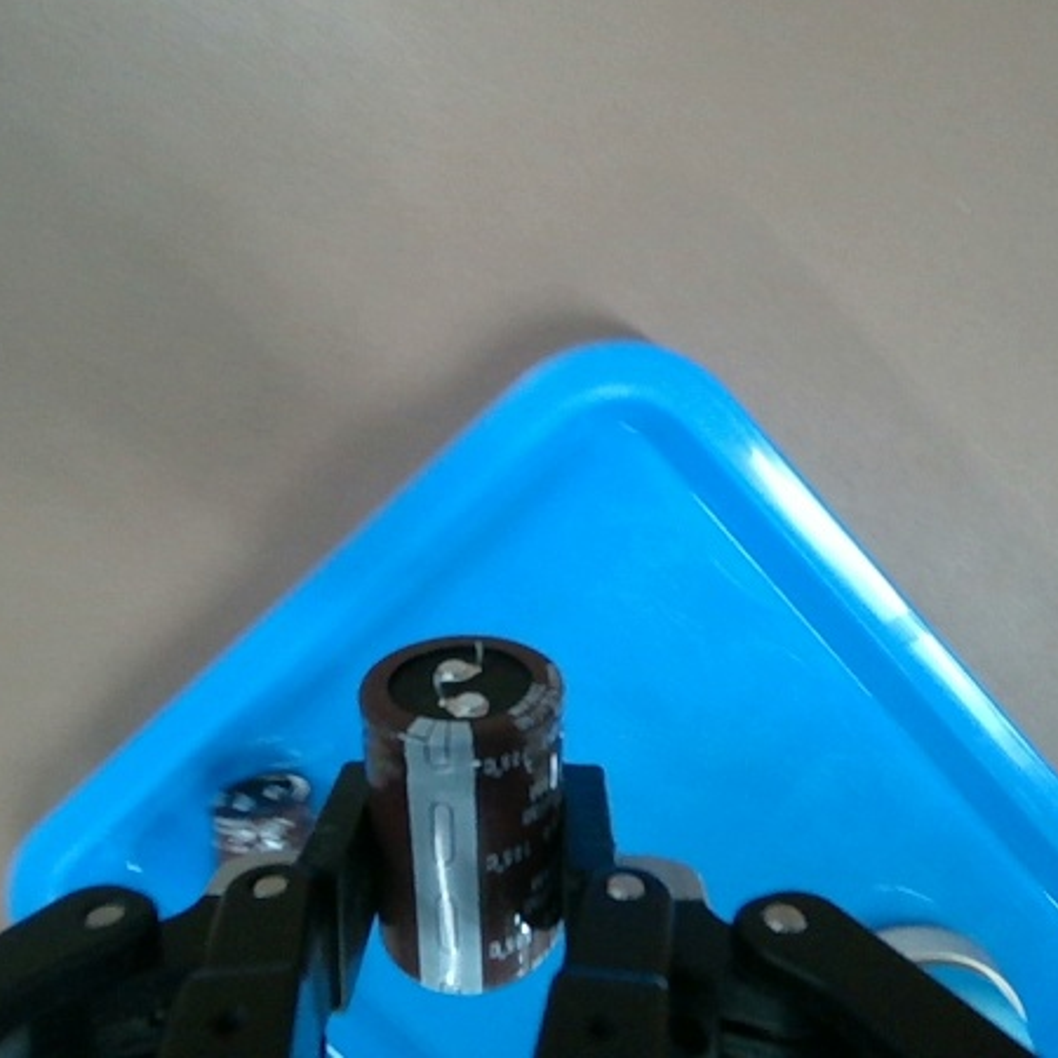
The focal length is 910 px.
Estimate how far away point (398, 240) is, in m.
0.25
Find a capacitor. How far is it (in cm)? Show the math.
Location: (459, 711)
Edge pixels: (460, 638), (460, 993)
Span in pixels = 993 - 638 = 355 px
Actual span ≈ 5.2 cm
Depth = focal length · actual span / span in pixels = 910 · 5.2 / 355 = 13.3 cm
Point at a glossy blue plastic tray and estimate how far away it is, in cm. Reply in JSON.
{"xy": [784, 727], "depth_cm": 27.9}
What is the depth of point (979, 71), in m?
0.24
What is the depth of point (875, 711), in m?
0.28
